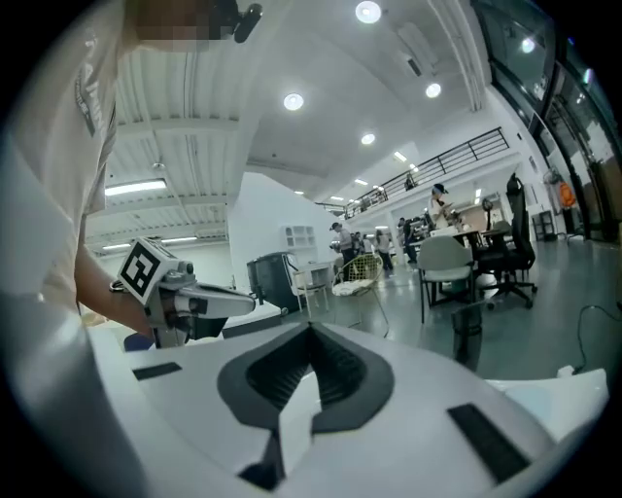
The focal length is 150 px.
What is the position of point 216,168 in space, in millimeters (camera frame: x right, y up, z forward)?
(-1623, 1370, 2040)

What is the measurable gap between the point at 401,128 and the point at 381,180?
279.2 centimetres

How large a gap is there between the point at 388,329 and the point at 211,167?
3.306 m

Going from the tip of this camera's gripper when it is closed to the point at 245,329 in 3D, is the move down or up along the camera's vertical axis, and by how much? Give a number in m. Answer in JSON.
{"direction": "down", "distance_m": 0.485}

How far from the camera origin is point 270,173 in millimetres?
6063

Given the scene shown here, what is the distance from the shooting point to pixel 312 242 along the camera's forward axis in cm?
414.0

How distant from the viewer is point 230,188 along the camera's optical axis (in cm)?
234.2

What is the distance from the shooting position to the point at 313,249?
13.555 ft

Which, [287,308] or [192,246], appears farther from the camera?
[192,246]

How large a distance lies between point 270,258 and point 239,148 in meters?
1.656

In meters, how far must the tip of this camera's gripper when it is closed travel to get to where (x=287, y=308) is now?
2.403

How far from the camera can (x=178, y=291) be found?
0.471 ft

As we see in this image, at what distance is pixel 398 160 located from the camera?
576.8 cm

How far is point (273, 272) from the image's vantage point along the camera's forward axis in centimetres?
233.1

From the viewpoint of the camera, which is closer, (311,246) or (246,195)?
(246,195)

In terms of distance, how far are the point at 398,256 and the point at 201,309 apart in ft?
19.696

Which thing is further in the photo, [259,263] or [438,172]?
[438,172]

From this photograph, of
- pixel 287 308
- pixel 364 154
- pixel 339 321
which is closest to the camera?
pixel 339 321

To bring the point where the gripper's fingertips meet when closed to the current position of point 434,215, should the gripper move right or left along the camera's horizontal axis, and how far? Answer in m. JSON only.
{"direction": "right", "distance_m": 1.811}

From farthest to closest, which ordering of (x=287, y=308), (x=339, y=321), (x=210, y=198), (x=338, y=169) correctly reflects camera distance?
(x=338, y=169)
(x=210, y=198)
(x=287, y=308)
(x=339, y=321)

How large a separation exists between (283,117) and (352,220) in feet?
15.035

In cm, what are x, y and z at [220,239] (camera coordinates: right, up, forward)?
(-320.2, 34.7, 461.5)

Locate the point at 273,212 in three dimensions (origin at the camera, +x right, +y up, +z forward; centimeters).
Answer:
(-100.1, 96.4, 367.1)

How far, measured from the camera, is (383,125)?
13.860 ft

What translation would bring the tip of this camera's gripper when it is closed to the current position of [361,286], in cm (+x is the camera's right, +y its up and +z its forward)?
(40.5, -24.7, 104.0)

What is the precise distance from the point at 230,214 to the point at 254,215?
2.592 feet

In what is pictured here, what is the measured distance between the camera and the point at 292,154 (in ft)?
17.796
